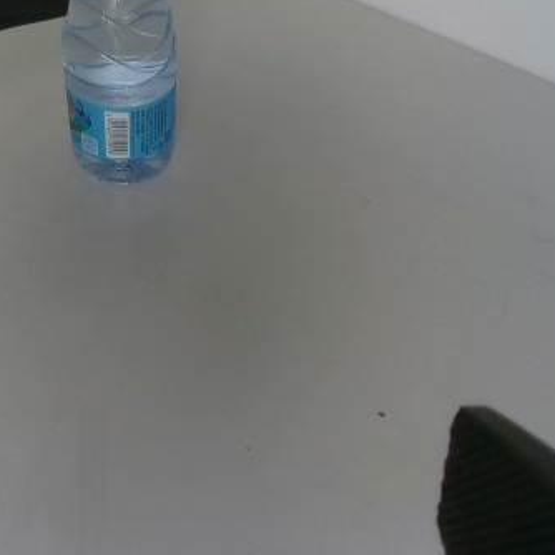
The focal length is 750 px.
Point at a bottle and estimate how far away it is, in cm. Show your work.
Position in the image: (120, 54)
Opposite edges: (65, 69), (175, 69)
Size in the image = 175 - 65 = 110 px
Physical size ≈ 6.2 cm
Distance = focal length · physical size / size in the image = 750 · 6.2 / 110 = 42.3 cm
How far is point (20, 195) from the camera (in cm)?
46.0
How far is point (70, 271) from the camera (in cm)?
41.6
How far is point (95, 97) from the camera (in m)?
0.421
